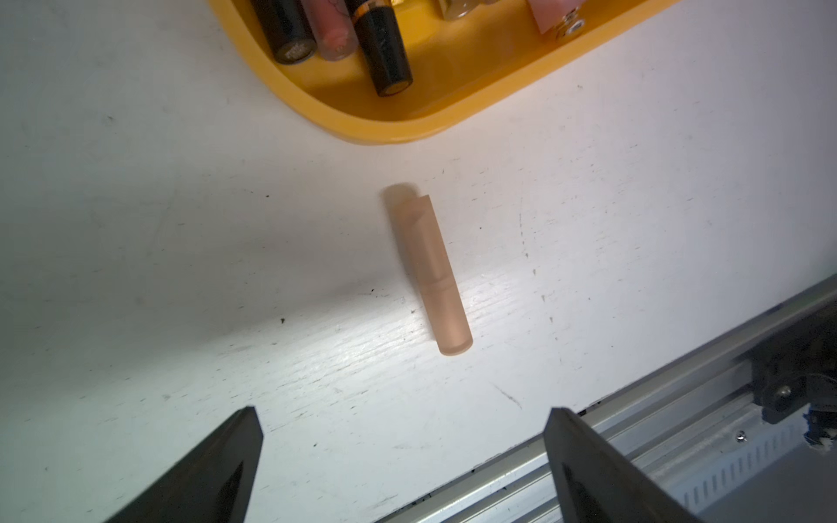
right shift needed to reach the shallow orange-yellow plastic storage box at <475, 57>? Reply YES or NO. YES
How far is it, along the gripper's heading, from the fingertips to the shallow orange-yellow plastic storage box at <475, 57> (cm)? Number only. 12.8
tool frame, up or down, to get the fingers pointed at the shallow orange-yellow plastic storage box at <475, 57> up
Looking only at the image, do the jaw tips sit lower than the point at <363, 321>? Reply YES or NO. YES
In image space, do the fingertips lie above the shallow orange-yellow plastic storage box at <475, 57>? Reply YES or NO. NO
